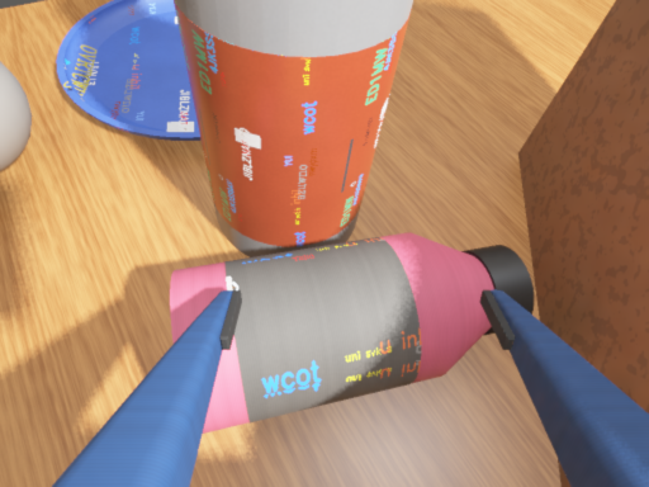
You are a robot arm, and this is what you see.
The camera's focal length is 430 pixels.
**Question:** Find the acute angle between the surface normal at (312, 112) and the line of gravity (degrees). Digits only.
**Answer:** 90

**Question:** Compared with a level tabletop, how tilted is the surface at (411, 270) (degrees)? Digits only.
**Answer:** 2

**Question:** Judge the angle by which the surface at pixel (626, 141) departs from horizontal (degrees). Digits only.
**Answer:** 90

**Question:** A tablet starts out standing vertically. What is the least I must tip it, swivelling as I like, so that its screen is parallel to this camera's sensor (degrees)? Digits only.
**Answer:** 56

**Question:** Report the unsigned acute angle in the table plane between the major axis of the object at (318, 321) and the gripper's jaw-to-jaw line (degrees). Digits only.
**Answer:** 14

